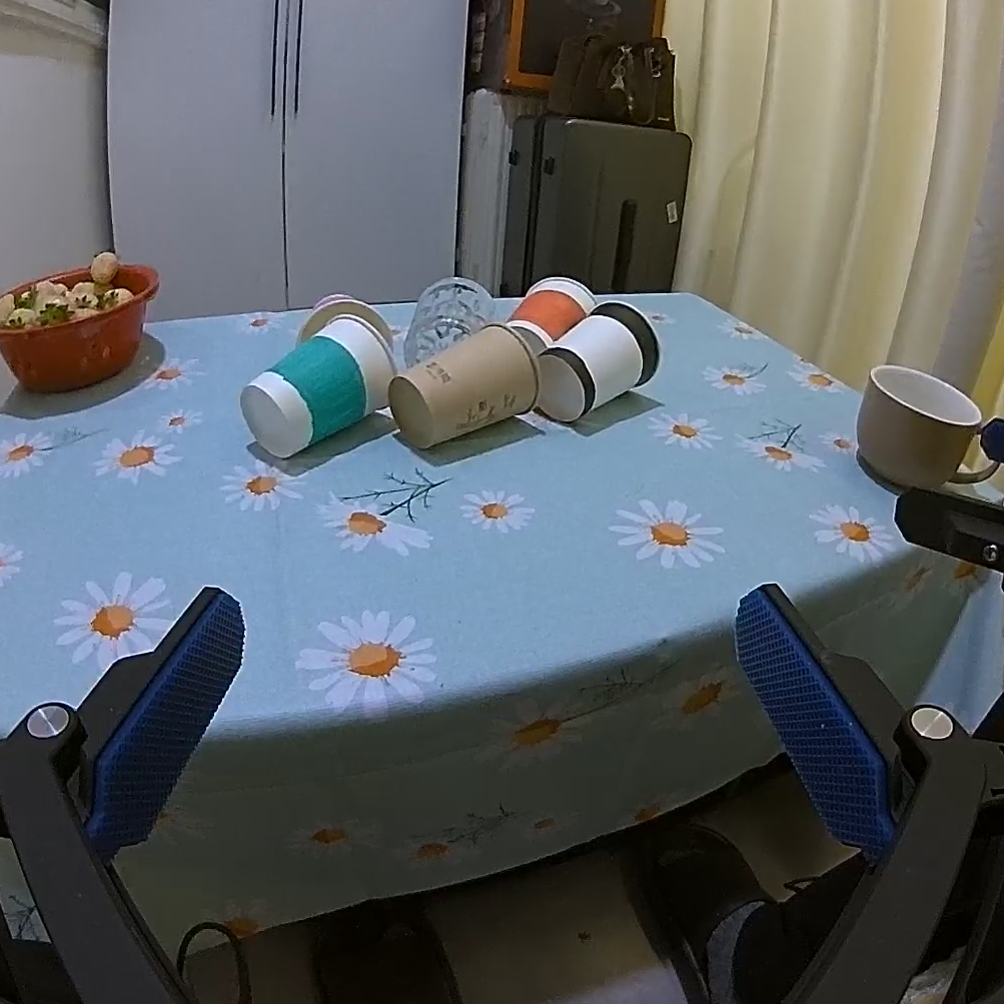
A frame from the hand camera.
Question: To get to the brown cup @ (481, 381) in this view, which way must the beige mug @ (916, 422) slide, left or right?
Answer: Left

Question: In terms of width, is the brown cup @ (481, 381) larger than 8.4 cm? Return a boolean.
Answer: False

